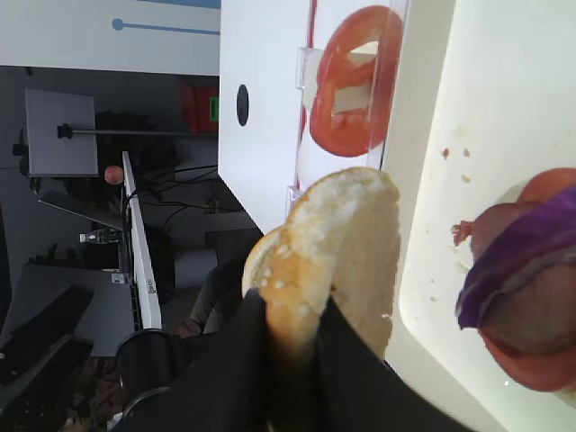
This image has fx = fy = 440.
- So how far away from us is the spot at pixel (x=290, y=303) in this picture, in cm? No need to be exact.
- 9 cm
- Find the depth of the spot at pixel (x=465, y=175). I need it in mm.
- 235 mm
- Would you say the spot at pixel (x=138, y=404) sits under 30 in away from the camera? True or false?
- true
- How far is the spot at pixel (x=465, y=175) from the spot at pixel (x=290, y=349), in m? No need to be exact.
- 0.18 m
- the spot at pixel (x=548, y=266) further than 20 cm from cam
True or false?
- false
